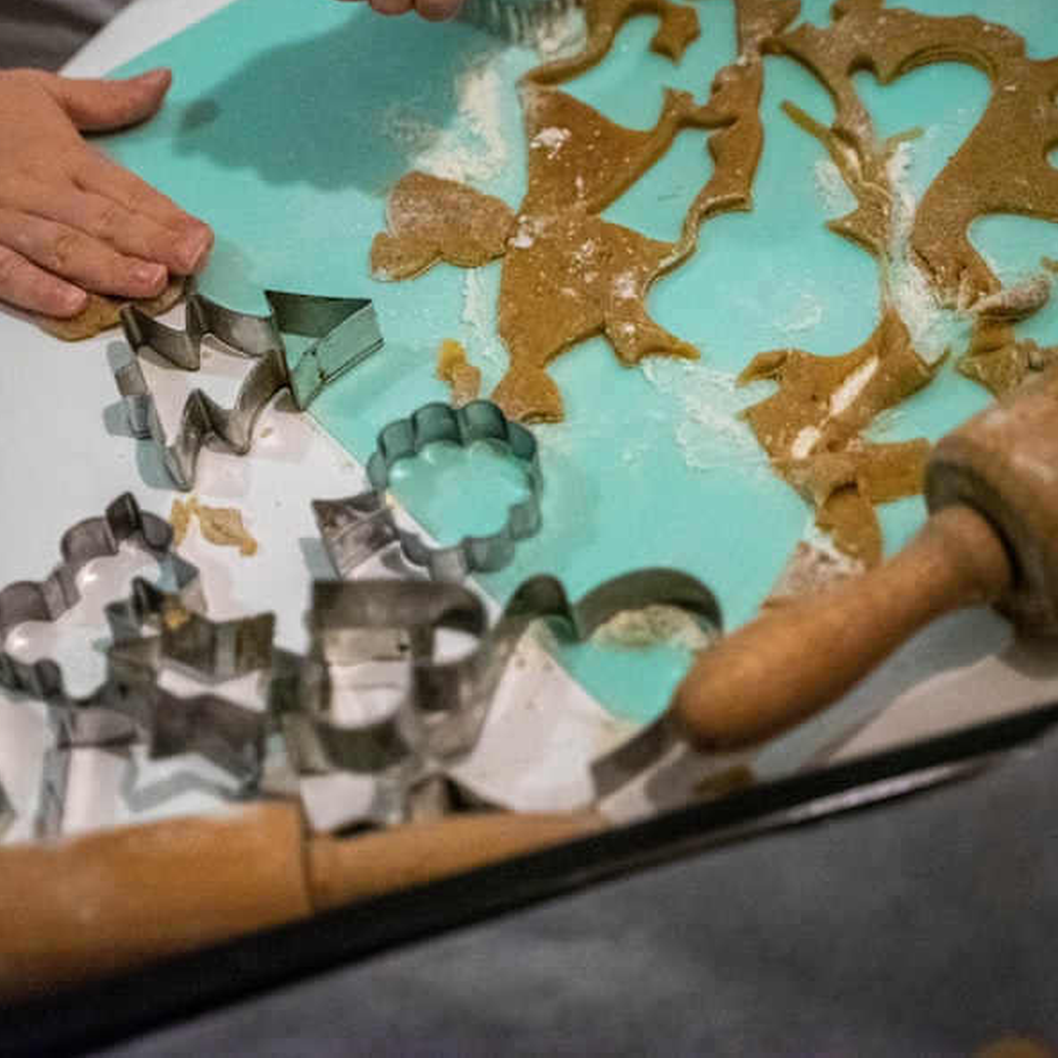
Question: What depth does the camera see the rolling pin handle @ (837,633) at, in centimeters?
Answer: Approximately 58.2 centimeters

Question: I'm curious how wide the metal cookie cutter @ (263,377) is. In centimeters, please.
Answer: Approximately 4.9 centimeters

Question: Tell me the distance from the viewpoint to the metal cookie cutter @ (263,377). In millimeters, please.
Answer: Approximately 688 millimeters

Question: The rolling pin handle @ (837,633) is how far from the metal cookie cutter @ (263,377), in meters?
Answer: Approximately 0.193 meters

